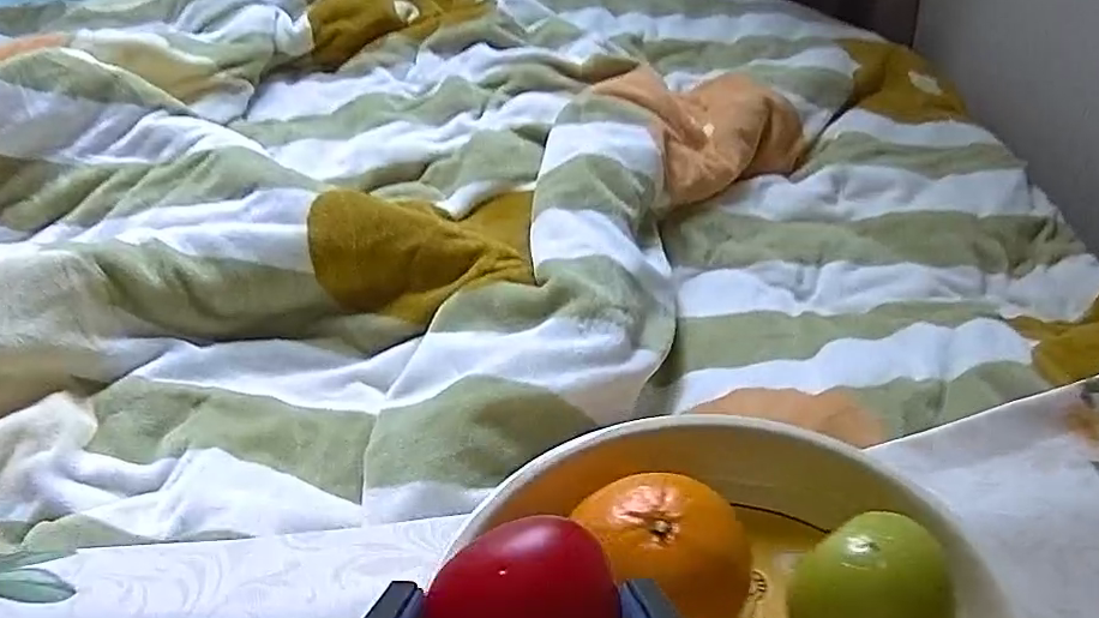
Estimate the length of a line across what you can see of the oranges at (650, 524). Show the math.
Real size ≈ 5.3 cm
Endpoints: (598, 488), (748, 591)
Apparent size = √((748 - 598)² + (591 - 488)²) = 182 px
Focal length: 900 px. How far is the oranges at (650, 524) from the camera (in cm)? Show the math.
Distance = focal length · real size / apparent size = 900 · 5.3 / 182 = 26.2 cm
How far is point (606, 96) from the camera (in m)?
0.779
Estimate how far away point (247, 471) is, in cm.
50.9
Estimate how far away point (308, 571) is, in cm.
28.9
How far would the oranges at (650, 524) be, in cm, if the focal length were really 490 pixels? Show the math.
Distance = focal length · real size / apparent size = 490 · 5.3 / 182 = 14.3 cm
